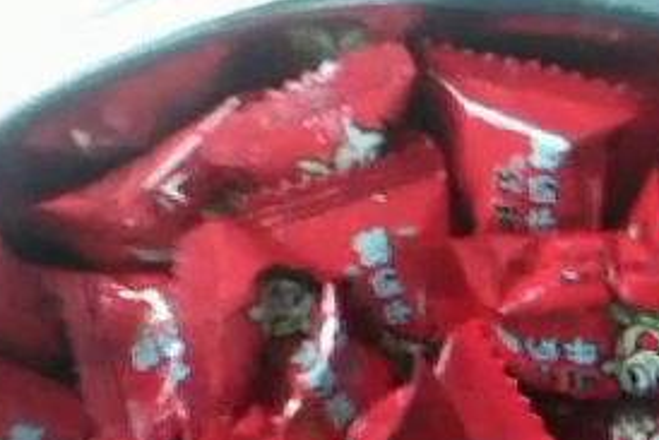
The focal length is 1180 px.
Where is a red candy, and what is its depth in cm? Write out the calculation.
Position in the image: (535, 128)
Opposite edges: (505, 230), (536, 63)
Apparent size = √((536 − 505)² + (230 − 63)²) = 170 px
True size ≈ 2.2 cm
Distance = focal length × true size / apparent size = 1180 × 2.2 / 170 = 15.3 cm
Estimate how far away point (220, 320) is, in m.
0.155
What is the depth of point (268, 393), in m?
0.156
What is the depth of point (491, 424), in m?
0.155
